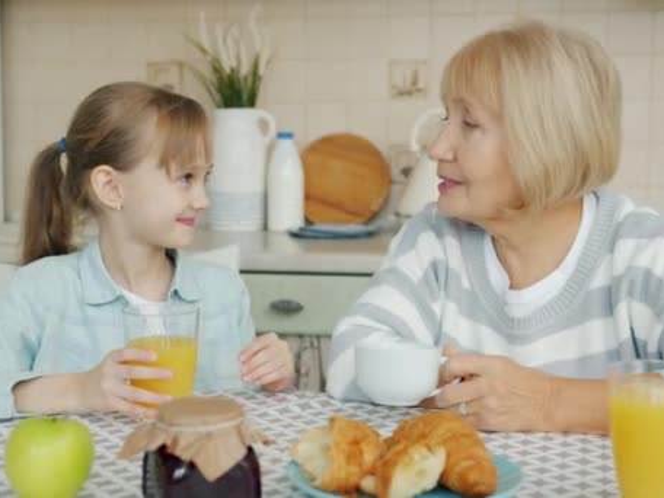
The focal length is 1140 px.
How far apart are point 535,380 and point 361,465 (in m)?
0.39

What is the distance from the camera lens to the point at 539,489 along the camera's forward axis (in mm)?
1100

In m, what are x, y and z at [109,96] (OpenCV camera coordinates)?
(-0.34, -0.23, 1.75)

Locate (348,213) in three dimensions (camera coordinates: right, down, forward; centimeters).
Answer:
(4, -9, 289)

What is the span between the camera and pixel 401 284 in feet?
5.30

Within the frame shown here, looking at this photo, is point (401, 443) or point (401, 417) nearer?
point (401, 443)

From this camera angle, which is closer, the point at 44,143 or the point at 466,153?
the point at 466,153

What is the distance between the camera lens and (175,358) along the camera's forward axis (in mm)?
1255

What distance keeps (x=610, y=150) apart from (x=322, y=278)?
99 cm

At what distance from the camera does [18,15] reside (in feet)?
9.92

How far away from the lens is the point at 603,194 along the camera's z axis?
5.33 ft

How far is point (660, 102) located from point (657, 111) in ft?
0.07

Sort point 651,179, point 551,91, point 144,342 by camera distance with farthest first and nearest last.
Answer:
point 651,179 > point 551,91 > point 144,342

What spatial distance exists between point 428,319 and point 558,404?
0.34 meters

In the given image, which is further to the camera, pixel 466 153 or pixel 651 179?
pixel 651 179

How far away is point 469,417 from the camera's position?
51.5 inches

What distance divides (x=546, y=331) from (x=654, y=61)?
144 centimetres

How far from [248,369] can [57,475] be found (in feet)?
1.50

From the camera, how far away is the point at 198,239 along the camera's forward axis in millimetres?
2699

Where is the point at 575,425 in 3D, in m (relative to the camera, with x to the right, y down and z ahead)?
(0.28, 0.20, 1.30)

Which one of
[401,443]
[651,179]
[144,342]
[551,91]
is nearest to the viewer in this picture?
[401,443]

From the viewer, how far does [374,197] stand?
113 inches

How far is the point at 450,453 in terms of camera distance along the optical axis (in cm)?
100
